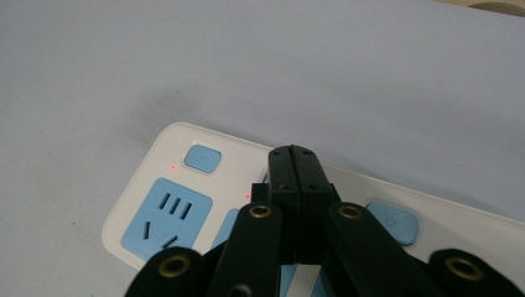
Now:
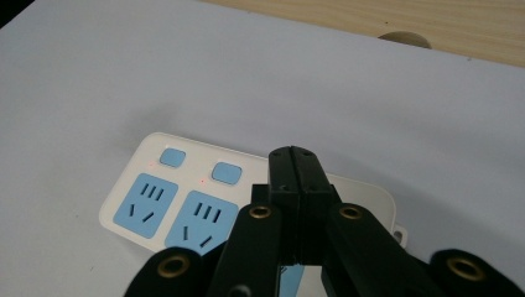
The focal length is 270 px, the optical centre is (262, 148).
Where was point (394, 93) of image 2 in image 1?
[505, 82]
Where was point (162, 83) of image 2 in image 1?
[182, 59]
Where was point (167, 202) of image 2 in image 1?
[198, 223]
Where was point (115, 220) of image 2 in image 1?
[124, 243]
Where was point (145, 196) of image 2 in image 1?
[166, 211]
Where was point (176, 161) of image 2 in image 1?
[208, 164]
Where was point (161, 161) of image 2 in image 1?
[187, 163]
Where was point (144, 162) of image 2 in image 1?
[163, 163]
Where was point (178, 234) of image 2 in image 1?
hidden
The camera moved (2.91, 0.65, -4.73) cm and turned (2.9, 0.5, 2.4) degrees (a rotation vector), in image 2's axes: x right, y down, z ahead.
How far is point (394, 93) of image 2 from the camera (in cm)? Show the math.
Match in image 1: (505, 82)
Lens distortion: small
Without the rotation = (505, 82) rotated by (-2.9, -0.5, -2.4) degrees = (495, 87)
Shift in x = 495 − 394 = 101 px
Pixels from centre = 495 − 262 = 233 px
Depth = (focal length × move right − pixels from centre × move ahead) ÷ shift = (270 × 2.91 − 233 × (-4.73)) ÷ 101 = (785.7 − (-1102.09)) ÷ 101 = 1887.79 ÷ 101 = 18.7 cm
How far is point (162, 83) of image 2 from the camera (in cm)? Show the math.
Match in image 1: (182, 59)
Lens distortion: small
Without the rotation = (182, 59) rotated by (-2.9, -0.5, -2.4) degrees = (177, 77)
Shift in x = 177 − 162 = 15 px
Pixels from centre = 177 − 262 = -85 px
Depth = (focal length × move right − pixels from centre × move ahead) ÷ shift = (270 × 2.91 − (-85) × (-4.73)) ÷ 15 = (785.7 − 402.05) ÷ 15 = 383.65 ÷ 15 = 25.6 cm
